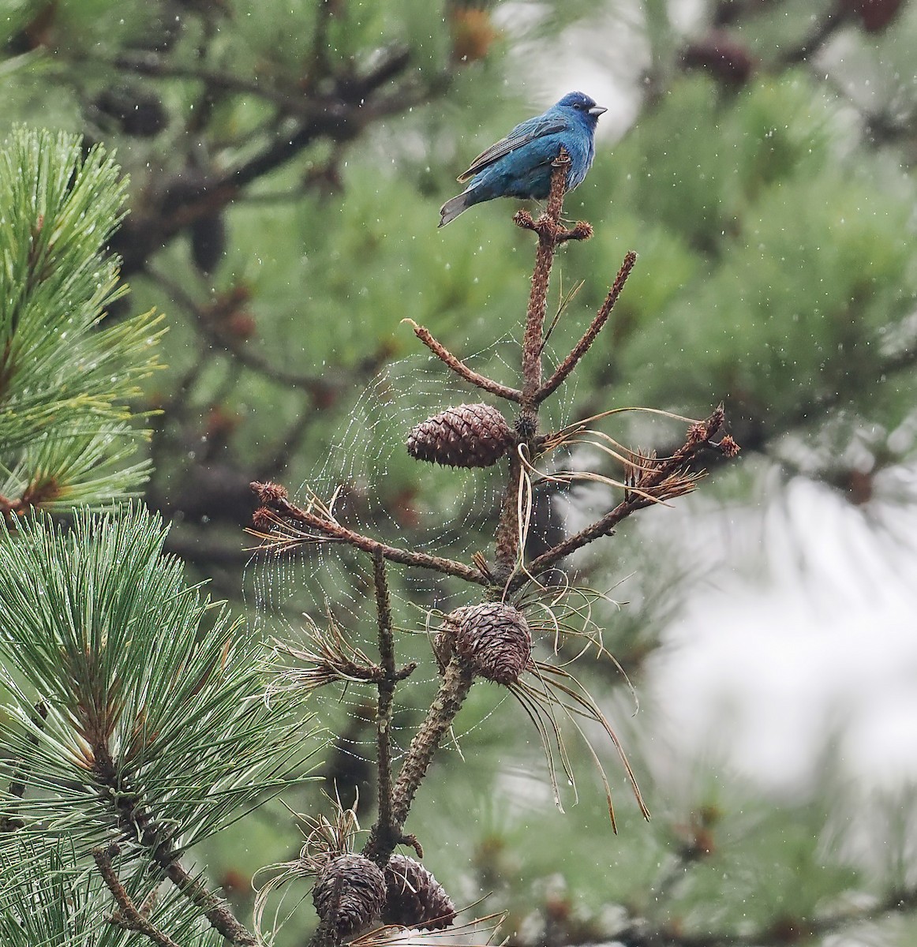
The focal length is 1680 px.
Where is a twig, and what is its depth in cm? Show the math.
Position in the image: (386, 686)
Endpoints: (383, 558), (383, 867)
Size in the image = 867 - 558 = 309 px
Actual size ≈ 19.7 cm
Depth = focal length * actual size / size in the image = 1680 * 19.7 / 309 = 107.1 cm
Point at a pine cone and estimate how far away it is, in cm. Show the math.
Position in the image: (462, 436)
Endpoints: (407, 442), (511, 432)
Size in the image = sqrt((511 - 407)^2 + (442 - 432)^2) = 104 px
Actual size ≈ 7.1 cm
Depth = focal length * actual size / size in the image = 1680 * 7.1 / 104 = 114.7 cm
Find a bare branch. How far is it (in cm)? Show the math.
Position in the image: (346, 537)
Endpoints: (256, 512), (489, 582)
Size in the image = sqrt((489 - 256)^2 + (582 - 512)^2) = 243 px
Actual size ≈ 15.7 cm
Depth = focal length * actual size / size in the image = 1680 * 15.7 / 243 = 108.5 cm
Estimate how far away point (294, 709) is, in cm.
117.5
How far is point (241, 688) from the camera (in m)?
1.157
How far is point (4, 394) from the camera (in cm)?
126.3
